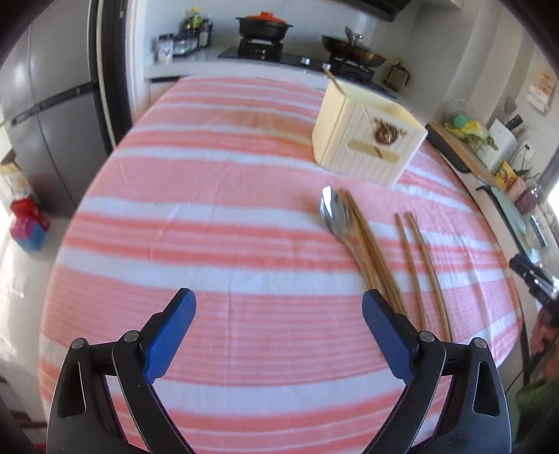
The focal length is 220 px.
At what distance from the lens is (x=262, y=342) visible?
168 millimetres

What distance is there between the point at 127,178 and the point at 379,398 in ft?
1.313

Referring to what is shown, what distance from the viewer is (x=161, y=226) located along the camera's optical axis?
21.4 centimetres

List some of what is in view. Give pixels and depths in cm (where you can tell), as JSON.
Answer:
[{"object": "cream ribbed utensil box", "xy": [367, 140], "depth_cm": 27.7}, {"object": "fridge", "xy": [45, 115]}, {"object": "metal spoon", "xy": [337, 217], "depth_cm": 24.9}]

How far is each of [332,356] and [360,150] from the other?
278 mm

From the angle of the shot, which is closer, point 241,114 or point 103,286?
point 103,286

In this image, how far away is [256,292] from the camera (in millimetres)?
195

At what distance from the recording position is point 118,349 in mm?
56

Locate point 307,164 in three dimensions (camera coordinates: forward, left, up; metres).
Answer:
(0.327, -0.047, 0.105)

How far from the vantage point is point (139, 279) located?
6.85 inches

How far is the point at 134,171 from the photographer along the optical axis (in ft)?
0.827

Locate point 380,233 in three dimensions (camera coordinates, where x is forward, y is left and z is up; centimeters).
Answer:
(27.4, -14.2, -0.3)

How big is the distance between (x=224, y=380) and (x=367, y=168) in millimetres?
341

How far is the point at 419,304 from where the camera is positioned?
216 millimetres

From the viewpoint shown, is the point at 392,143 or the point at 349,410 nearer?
the point at 349,410

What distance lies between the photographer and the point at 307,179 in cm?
30.5

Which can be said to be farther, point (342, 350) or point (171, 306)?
point (342, 350)

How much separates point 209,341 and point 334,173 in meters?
0.291
